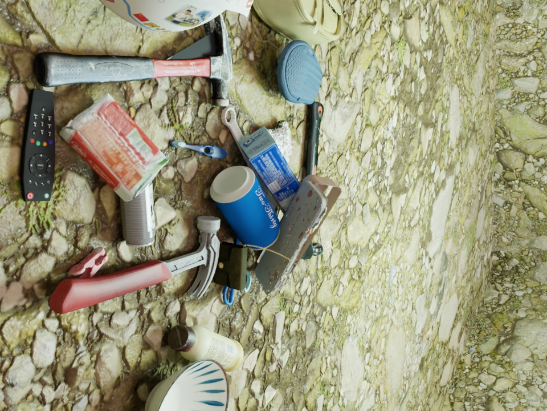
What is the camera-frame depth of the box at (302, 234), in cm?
94.3
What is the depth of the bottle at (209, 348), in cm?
86.2
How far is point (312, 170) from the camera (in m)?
1.088
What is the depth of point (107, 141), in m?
0.620
